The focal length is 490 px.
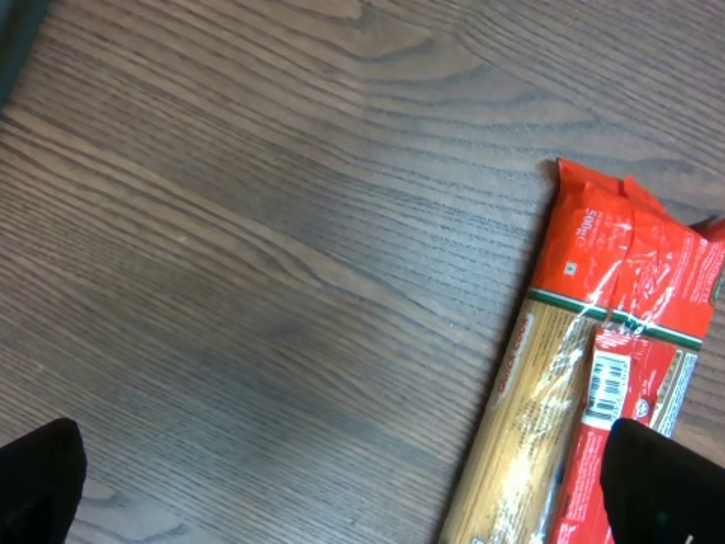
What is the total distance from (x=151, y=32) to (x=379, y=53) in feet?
0.382

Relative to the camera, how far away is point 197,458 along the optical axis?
0.253 meters

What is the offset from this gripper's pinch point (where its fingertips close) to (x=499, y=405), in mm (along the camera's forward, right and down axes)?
(142, 71, 30)

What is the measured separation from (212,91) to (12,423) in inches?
8.02

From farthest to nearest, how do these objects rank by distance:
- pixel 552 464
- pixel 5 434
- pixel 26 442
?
pixel 5 434, pixel 552 464, pixel 26 442

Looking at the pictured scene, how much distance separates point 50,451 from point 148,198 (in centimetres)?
18.7

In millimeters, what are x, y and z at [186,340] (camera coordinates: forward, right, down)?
(250, -91, 36)

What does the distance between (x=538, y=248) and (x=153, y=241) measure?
0.649 feet

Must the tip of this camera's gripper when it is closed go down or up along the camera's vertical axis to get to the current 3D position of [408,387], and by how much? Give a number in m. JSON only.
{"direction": "down", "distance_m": 0.026}

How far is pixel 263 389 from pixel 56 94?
0.607 ft

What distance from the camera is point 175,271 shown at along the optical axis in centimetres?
24.8

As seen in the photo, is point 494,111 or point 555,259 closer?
point 555,259

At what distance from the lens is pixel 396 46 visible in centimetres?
24.9

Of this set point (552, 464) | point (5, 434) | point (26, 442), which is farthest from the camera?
point (5, 434)

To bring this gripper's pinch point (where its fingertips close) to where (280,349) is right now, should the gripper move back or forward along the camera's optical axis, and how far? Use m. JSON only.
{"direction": "forward", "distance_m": 0.157}

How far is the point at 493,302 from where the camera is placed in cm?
25.6

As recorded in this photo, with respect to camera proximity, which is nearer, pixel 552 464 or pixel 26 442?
pixel 26 442

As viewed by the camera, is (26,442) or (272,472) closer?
(26,442)

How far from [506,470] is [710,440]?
4.75 inches

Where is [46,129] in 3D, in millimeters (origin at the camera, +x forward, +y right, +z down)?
(242, -163, -73)

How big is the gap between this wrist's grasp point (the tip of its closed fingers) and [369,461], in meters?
0.175

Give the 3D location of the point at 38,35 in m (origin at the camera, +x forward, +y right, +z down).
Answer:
(0.240, -0.166, -0.121)

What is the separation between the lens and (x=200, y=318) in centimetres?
24.9

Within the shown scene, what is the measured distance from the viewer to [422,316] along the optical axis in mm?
255

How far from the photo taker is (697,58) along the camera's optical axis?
256 mm

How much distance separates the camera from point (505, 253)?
255 mm

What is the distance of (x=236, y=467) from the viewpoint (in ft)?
0.833
